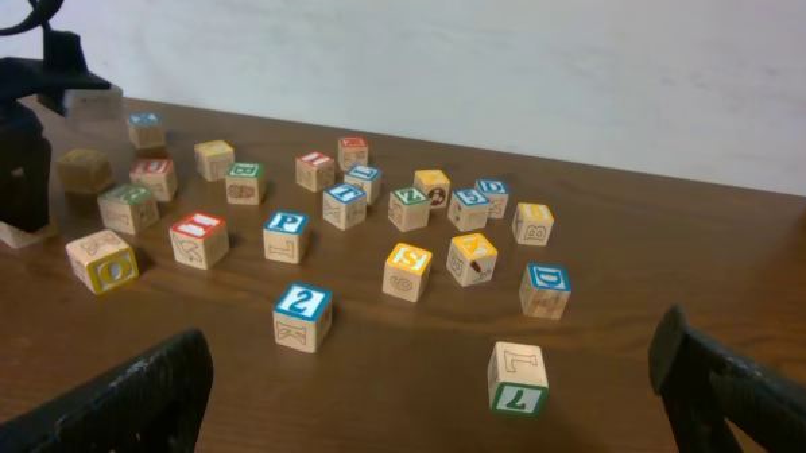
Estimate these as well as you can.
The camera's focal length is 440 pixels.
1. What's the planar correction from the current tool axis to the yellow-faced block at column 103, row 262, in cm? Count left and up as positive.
22.6, -8.8
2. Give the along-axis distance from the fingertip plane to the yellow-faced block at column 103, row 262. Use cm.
18.5
